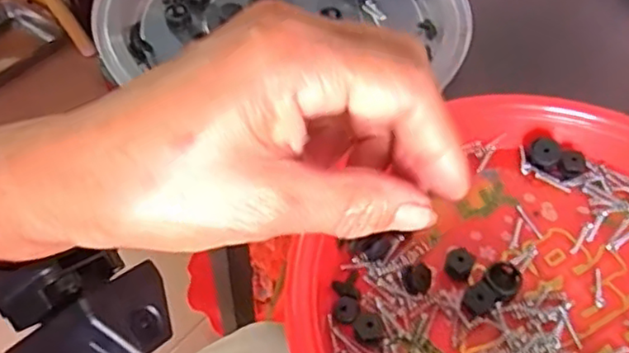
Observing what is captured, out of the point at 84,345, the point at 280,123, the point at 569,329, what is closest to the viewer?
the point at 280,123

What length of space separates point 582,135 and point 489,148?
51mm

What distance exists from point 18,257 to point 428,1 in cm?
33.2

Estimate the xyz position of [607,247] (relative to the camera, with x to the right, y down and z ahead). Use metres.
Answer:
(0.146, 0.036, 0.315)

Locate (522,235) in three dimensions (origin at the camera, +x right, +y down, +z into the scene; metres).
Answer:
(0.105, 0.030, 0.319)

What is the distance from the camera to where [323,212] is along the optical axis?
0.18 metres

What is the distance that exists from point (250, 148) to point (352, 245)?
5.77 inches

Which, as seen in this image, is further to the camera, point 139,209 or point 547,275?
point 547,275

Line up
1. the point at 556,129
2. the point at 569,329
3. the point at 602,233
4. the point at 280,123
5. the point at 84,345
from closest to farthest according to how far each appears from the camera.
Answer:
the point at 280,123 → the point at 84,345 → the point at 569,329 → the point at 602,233 → the point at 556,129

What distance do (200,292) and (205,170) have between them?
96.8 cm

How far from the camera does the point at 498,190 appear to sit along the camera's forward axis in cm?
33.6

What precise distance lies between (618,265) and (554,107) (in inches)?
3.62

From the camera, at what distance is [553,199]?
1.103ft

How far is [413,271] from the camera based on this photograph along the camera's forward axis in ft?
0.96

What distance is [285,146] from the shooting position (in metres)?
0.18

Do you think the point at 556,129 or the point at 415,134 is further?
the point at 556,129

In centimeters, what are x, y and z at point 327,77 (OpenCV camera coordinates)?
(0.3, -2.6, 16.8)

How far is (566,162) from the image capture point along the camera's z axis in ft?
1.12

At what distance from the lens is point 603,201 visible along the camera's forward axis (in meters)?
0.33

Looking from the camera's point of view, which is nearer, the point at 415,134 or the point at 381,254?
the point at 415,134

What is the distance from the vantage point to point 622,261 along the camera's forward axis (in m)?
0.31

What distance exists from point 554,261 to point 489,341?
0.193 ft

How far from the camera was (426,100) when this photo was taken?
0.18 metres
